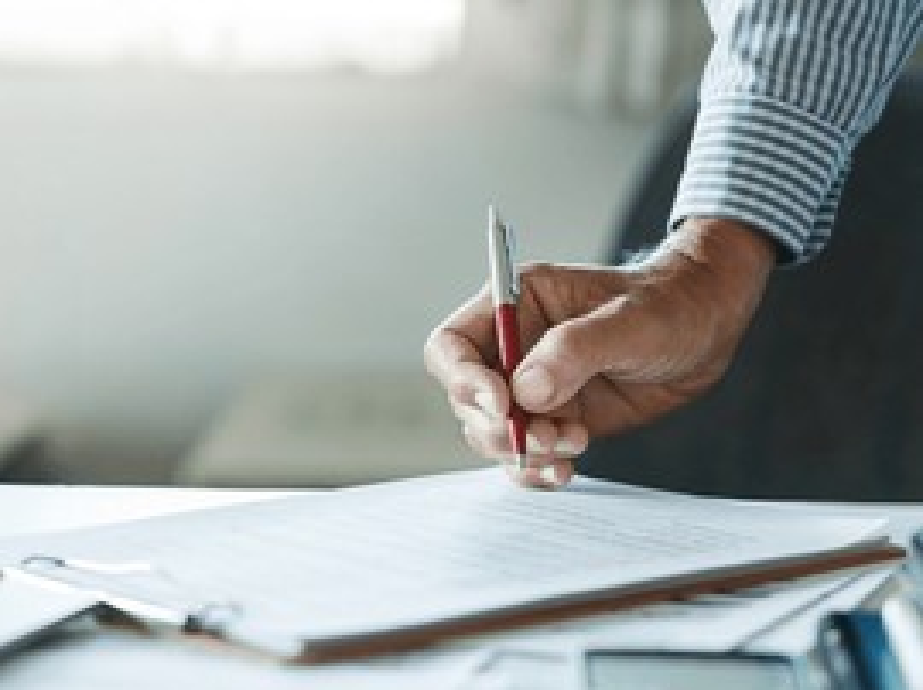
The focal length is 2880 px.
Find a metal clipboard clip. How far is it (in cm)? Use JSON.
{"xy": [141, 602], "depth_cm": 112.8}
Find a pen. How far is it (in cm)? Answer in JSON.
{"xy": [507, 322], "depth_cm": 138.9}
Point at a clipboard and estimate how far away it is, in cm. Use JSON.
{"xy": [429, 558], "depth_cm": 118.9}
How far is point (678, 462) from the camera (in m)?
1.832
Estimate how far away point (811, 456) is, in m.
1.822
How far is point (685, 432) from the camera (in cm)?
183.0
